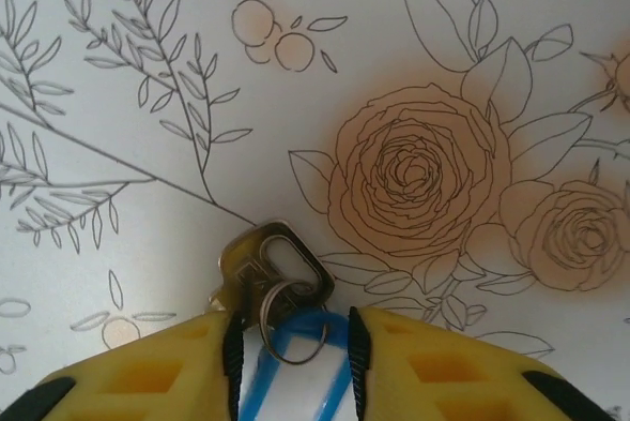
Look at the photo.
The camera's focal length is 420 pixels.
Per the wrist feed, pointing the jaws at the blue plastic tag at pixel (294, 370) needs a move down.
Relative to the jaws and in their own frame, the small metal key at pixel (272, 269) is 1cm left, 1cm up and 1cm forward.
